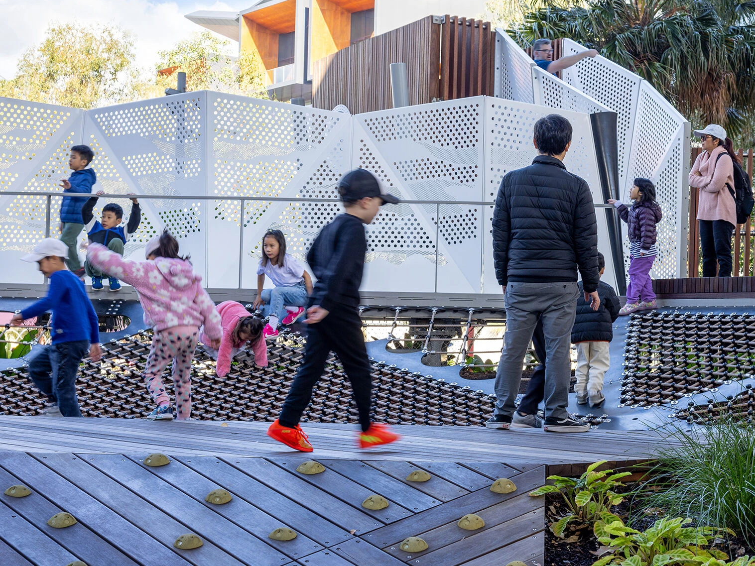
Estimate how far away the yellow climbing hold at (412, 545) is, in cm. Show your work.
Endpoints: (399, 545), (428, 545)
Actual size ≈ 10.2 cm
Size in pixels = 428 − 399 = 29 px
Focal length ≈ 870 px
Depth = focal length × actual size ÷ size in pixels = 870 × 10.2 ÷ 29 = 306.0 cm
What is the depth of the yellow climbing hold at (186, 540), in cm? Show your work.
Endpoints: (173, 543), (203, 543)
Actual size ≈ 10.8 cm
Size in pixels = 203 − 173 = 30 px
Depth = focal length × actual size ÷ size in pixels = 870 × 10.8 ÷ 30 = 313.2 cm
